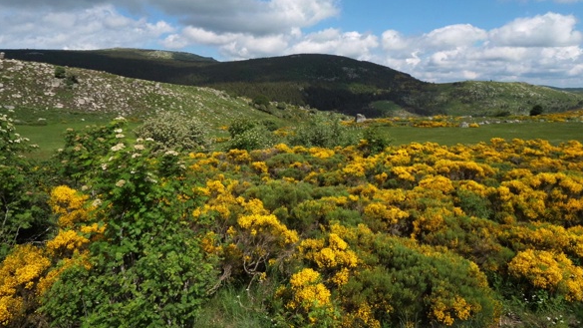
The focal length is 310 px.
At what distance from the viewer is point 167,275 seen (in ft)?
14.2

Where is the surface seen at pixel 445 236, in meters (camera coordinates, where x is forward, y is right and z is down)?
(7.23, 3.60, 1.69)

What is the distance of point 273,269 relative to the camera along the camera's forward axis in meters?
6.02

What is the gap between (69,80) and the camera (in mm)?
49040

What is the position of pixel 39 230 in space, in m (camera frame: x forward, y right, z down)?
(7.02, -5.56, 1.47)

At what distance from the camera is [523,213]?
331 inches

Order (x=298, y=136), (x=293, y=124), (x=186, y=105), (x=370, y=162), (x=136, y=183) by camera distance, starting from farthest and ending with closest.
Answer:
(x=293, y=124), (x=186, y=105), (x=298, y=136), (x=370, y=162), (x=136, y=183)

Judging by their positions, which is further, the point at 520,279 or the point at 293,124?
the point at 293,124

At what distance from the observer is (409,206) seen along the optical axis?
866 cm

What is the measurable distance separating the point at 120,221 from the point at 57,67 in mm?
60558

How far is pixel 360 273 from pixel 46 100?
5192 centimetres

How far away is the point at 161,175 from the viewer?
214 inches

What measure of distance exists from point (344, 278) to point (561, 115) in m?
42.5

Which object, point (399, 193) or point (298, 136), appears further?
point (298, 136)

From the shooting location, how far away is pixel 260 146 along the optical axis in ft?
62.7

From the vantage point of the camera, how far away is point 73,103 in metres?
44.2

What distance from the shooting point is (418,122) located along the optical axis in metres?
32.5

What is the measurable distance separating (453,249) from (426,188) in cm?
351

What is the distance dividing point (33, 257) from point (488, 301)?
731 cm

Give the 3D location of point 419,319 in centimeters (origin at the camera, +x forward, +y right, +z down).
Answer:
(497, 204, 248)

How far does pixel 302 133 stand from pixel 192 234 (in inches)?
691

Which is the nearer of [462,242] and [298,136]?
[462,242]

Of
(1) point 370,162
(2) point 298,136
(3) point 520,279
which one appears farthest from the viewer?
(2) point 298,136
